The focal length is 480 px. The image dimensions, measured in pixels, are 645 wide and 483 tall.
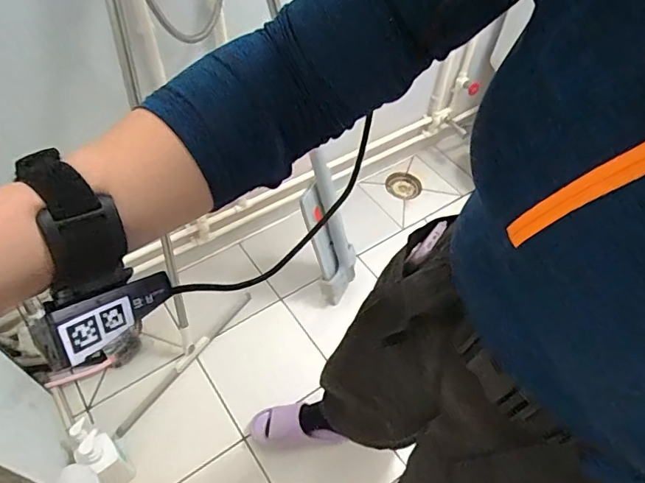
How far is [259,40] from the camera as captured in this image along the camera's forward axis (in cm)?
30.4

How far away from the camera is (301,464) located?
121.5cm

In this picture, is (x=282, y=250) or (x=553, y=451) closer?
(x=553, y=451)

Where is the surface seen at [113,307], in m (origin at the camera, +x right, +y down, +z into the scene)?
(-0.113, 0.036, 0.260)

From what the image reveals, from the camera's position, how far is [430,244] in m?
0.605

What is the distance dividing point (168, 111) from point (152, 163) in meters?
0.035

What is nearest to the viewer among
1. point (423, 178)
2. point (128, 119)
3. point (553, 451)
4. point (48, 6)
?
point (128, 119)

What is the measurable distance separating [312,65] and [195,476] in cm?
119.3

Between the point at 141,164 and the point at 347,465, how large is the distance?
1168 millimetres

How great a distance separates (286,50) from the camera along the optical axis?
293mm

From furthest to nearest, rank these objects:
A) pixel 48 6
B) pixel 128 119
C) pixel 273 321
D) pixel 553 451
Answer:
1. pixel 273 321
2. pixel 48 6
3. pixel 553 451
4. pixel 128 119

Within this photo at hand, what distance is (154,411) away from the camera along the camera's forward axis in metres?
1.282

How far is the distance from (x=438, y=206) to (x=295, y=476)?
1.034 m

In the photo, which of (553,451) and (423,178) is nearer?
(553,451)

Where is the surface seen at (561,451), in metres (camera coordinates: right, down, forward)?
(0.181, 0.159, 0.362)

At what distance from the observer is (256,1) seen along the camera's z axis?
105.6 cm

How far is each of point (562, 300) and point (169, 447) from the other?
124.8 cm

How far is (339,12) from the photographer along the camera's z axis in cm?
28.3

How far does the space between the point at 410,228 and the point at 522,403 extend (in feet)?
4.546

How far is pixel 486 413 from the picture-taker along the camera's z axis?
396 millimetres

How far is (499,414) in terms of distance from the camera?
1.259 feet

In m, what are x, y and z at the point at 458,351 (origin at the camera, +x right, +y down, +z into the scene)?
(0.116, 0.094, 0.409)
